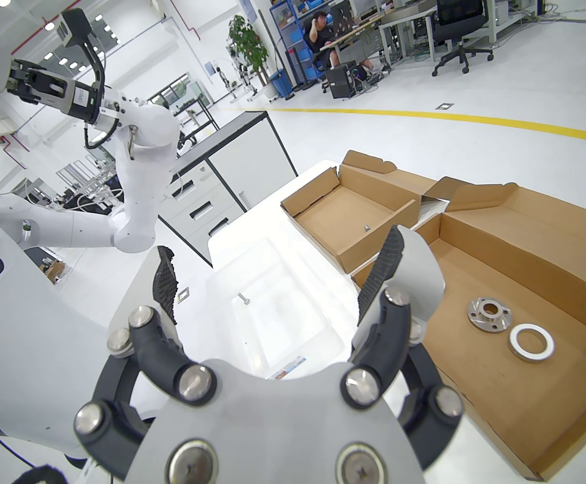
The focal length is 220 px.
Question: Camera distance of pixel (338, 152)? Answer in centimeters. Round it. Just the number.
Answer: 238

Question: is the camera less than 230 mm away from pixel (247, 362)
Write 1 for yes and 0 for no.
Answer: 0

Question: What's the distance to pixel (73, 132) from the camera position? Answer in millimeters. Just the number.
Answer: 4260

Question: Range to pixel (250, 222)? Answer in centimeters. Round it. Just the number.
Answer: 84

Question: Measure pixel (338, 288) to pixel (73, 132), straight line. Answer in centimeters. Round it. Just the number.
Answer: 671

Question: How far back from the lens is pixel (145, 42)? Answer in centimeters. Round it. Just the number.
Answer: 399

